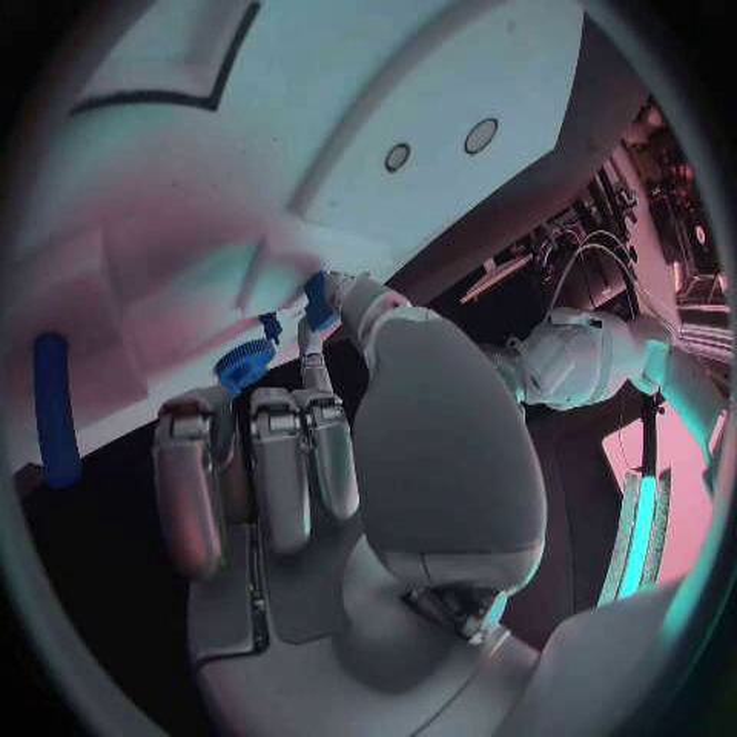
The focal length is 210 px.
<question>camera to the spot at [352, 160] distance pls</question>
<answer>6.5 centimeters</answer>
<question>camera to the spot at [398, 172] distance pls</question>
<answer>8.1 centimeters</answer>
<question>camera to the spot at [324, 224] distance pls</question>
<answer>9.3 centimeters</answer>
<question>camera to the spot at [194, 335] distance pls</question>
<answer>10.5 centimeters</answer>
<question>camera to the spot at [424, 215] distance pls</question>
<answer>13.3 centimeters</answer>
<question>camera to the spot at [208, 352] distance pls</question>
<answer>13.4 centimeters</answer>
